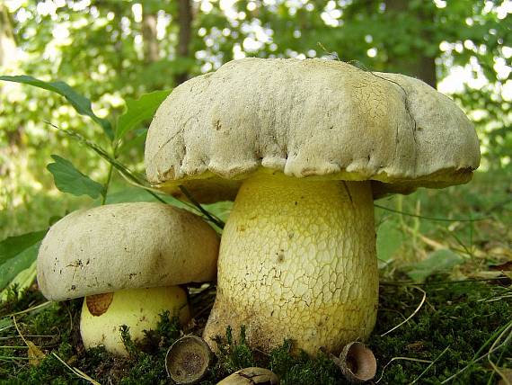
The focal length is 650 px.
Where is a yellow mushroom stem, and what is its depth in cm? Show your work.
Position in the image: (298, 264)
Endpoints: (266, 351), (331, 182)
Apparent size = √((331 - 266)² + (351 - 182)²) = 181 px
Actual size ≈ 7.3 cm
Depth = focal length · actual size / apparent size = 650 · 7.3 / 181 = 26.2 cm
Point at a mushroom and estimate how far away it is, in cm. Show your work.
Position in the image: (304, 185)
Endpoints: (212, 347), (363, 72)
Apparent size = √((363 - 212)² + (347 - 72)²) = 314 px
Actual size ≈ 11.8 cm
Depth = focal length · actual size / apparent size = 650 · 11.8 / 314 = 24.4 cm
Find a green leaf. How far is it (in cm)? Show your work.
Position in the image: (435, 264)
Endpoints: (409, 276), (458, 255)
Apparent size = √((458 - 409)² + (276 - 255)²) = 53 px
Actual size ≈ 3.0 cm
Depth = focal length · actual size / apparent size = 650 · 3.0 / 53 = 36.8 cm
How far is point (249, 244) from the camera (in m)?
0.27
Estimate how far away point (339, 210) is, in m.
0.27
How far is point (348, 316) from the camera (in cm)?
26.0
